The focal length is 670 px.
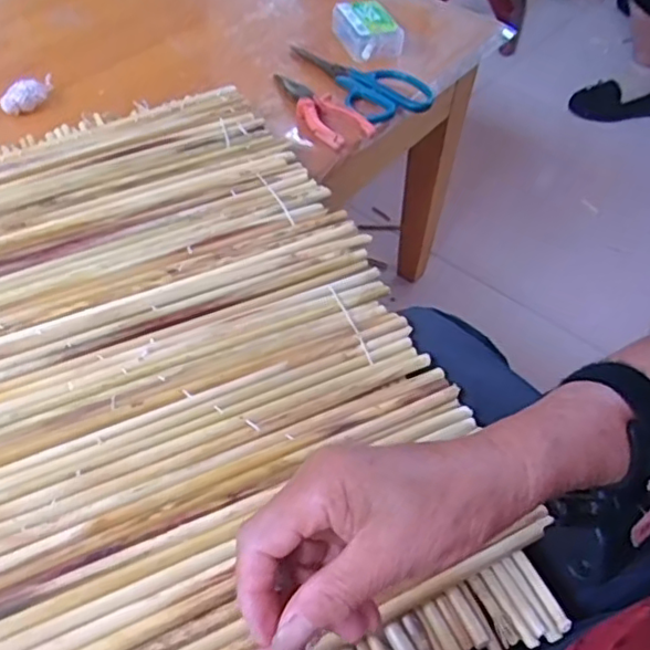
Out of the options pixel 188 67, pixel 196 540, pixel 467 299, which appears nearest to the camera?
pixel 196 540

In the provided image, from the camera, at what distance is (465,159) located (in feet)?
3.93

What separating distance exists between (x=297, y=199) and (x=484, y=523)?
37.8 cm

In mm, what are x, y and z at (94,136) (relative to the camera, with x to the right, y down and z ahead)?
(-208, -170, 607)

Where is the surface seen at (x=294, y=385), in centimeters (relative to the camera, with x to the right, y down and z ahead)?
(-2.1, 4.2, 47.2)

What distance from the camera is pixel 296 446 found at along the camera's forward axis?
443 millimetres

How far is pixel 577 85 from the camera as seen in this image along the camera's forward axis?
136.0 cm

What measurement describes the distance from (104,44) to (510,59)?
0.95 m

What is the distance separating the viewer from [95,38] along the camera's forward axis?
29.57 inches

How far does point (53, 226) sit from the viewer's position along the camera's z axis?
534mm

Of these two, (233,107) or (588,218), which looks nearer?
(233,107)

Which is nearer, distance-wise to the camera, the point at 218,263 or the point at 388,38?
the point at 218,263

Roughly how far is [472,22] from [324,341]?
52.2cm

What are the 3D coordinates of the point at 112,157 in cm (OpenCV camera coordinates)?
(-18.7, -14.7, 59.2)

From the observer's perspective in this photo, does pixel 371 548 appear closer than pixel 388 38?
Yes

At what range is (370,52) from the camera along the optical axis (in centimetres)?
74.8

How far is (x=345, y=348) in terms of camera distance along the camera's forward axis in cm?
49.6

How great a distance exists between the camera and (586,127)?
4.376ft

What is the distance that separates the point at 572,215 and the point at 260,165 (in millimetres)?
802

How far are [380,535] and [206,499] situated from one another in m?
0.18

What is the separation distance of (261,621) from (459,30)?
76.2cm

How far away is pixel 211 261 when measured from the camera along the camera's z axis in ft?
1.75

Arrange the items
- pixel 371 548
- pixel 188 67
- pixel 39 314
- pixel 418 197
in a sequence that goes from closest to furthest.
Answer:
1. pixel 371 548
2. pixel 39 314
3. pixel 188 67
4. pixel 418 197
